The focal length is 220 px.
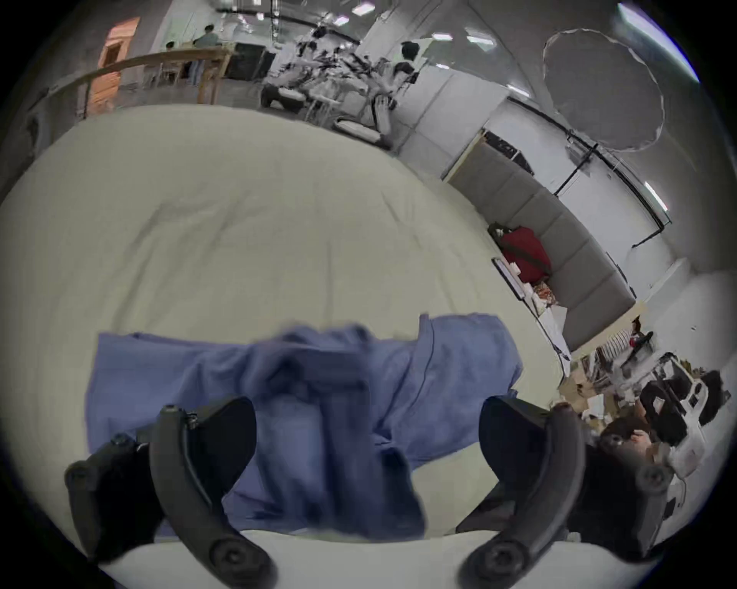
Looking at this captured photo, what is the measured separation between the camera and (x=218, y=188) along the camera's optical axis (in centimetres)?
23.9

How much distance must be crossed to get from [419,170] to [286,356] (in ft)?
3.772

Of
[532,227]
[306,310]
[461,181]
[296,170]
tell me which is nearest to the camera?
[306,310]

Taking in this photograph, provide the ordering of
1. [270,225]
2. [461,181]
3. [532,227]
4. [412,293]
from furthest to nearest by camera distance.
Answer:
[461,181] → [532,227] → [412,293] → [270,225]

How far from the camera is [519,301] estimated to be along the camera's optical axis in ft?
1.847

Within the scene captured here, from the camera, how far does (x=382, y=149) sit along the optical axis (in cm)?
207.9

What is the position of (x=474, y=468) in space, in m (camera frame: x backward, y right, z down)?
(-0.174, 0.118, 0.195)

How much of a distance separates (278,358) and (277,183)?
30.2 centimetres

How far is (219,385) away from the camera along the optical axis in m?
0.117

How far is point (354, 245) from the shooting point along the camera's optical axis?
30.3cm

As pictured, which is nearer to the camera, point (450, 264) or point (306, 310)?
point (306, 310)

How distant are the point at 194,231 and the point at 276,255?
0.334ft

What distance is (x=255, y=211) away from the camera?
9.74 inches

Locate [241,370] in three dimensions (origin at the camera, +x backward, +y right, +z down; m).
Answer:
(-0.128, -0.087, 0.052)

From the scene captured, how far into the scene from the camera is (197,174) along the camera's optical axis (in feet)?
0.773

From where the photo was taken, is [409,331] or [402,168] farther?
[402,168]

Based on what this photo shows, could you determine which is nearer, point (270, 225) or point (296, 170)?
point (270, 225)

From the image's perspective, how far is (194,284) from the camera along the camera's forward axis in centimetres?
15.7

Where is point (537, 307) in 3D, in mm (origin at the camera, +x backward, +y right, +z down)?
(-586, 561, 41)

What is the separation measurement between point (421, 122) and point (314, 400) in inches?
141.74

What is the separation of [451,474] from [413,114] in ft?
12.773

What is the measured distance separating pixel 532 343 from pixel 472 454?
15.51 inches

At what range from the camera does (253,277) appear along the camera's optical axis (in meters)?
0.194
